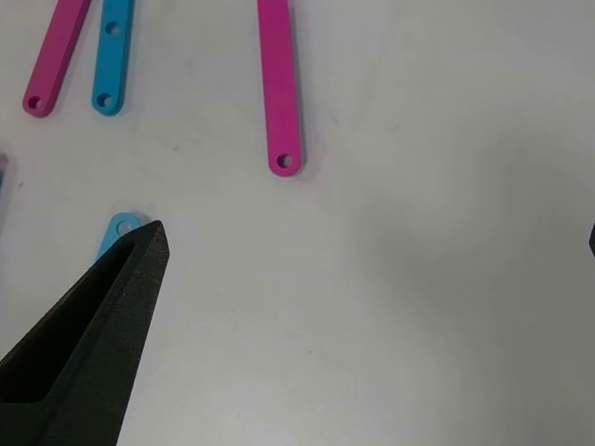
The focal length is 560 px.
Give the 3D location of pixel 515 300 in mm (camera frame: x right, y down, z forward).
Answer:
(128, 45, 313)

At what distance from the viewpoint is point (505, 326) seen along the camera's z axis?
1.019ft

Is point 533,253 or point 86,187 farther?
point 86,187

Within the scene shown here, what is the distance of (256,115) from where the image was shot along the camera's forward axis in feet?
1.19

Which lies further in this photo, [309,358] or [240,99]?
[240,99]

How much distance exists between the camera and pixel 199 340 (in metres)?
0.34

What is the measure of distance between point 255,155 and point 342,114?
61 millimetres

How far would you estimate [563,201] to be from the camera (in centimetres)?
32.3

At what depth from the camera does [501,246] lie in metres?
0.32

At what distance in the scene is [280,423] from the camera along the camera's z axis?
31.6cm

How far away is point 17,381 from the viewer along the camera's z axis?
8.2 cm

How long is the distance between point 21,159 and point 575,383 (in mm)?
372

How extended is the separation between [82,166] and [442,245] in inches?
9.27

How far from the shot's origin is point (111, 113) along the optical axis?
14.72 inches

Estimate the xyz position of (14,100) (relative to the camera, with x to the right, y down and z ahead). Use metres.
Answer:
(-0.190, -0.082, 0.391)

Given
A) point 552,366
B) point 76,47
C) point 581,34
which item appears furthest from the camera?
point 76,47

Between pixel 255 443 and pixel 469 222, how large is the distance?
18.2 cm

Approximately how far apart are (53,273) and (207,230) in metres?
0.10

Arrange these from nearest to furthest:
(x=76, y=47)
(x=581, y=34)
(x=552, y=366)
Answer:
(x=552, y=366), (x=581, y=34), (x=76, y=47)

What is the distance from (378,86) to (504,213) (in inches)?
4.45

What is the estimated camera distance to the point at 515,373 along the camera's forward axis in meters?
0.30

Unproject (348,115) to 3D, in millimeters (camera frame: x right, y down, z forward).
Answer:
(33, -68, 355)

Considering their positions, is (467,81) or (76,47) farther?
(76,47)
